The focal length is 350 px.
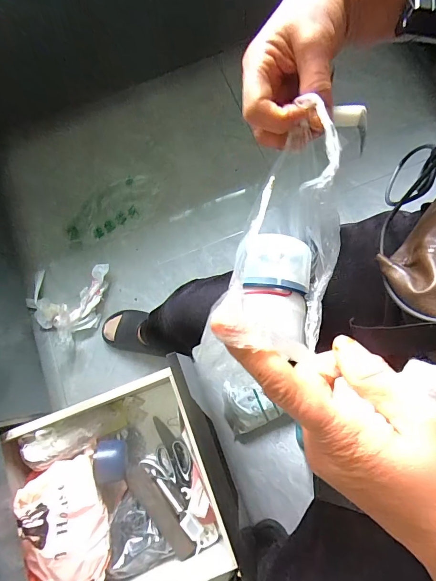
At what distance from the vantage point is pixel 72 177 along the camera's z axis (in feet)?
4.15

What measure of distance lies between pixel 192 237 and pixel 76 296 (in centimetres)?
40.0

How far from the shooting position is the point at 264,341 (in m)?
0.17

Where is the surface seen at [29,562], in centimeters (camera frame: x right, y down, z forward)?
(-36.4, 52.6, 67.9)

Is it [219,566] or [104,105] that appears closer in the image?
[219,566]

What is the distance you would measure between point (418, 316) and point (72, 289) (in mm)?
995

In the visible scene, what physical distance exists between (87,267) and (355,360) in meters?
1.01

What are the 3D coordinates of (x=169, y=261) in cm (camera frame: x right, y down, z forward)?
(-14.8, -8.8, 107.4)

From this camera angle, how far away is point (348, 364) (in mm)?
205

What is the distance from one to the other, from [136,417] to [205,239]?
553 mm

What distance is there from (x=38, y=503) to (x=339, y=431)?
76.3 centimetres

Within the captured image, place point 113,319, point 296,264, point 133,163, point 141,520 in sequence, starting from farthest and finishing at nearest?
point 133,163 > point 113,319 > point 141,520 > point 296,264

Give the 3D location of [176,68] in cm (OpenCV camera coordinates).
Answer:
(-14.9, -79.1, 124.8)

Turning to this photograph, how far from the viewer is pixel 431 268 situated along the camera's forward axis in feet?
0.96

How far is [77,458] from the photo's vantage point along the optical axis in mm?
761

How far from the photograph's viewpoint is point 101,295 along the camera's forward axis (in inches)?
40.71

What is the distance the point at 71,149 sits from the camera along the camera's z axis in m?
1.23

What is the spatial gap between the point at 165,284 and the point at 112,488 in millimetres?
545

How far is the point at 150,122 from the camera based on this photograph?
1.27m

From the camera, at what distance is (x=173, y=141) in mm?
1221

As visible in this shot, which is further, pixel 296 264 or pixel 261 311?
pixel 296 264

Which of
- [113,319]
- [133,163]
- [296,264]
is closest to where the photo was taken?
[296,264]

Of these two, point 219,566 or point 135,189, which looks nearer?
point 219,566
